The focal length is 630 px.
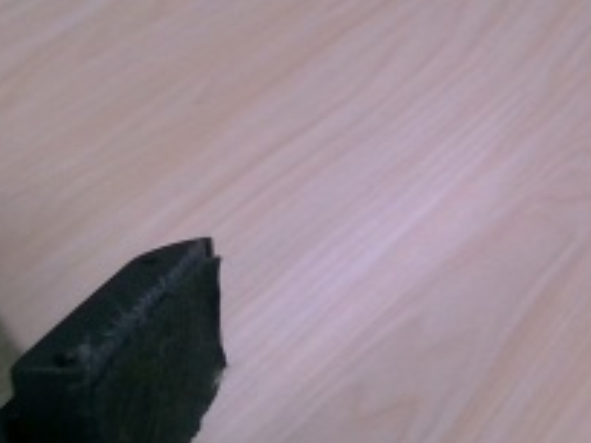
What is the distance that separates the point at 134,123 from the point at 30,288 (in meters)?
0.095

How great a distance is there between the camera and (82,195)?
0.313m

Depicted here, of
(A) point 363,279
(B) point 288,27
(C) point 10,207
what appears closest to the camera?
(A) point 363,279

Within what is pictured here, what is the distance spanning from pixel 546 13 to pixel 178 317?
349mm

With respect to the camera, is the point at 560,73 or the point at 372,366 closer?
the point at 372,366

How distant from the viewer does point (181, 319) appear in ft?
0.282

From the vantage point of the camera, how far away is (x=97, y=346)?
0.231 feet

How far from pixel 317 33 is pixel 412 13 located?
5.9cm

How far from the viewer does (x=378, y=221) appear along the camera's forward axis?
0.292 m

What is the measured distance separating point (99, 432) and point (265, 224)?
229mm

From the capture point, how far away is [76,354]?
0.227 ft

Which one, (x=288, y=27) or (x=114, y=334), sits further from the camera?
(x=288, y=27)

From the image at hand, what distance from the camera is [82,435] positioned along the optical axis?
68 mm

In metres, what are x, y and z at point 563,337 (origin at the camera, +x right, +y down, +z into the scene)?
(0.115, 0.050, 0.255)

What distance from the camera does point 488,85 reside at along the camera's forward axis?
0.332 metres

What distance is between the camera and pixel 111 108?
0.340 metres

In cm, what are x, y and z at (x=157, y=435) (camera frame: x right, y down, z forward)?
(-1.6, 2.6, 8.0)

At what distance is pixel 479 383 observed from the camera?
0.815 feet

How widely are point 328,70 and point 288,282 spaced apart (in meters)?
0.128

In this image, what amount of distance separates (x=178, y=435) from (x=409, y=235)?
0.214 metres

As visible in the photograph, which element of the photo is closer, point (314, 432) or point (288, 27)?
point (314, 432)

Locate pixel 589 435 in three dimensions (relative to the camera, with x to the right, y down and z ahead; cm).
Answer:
(11.7, 8.6, 23.3)

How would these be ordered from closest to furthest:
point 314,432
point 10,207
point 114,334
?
point 114,334, point 314,432, point 10,207
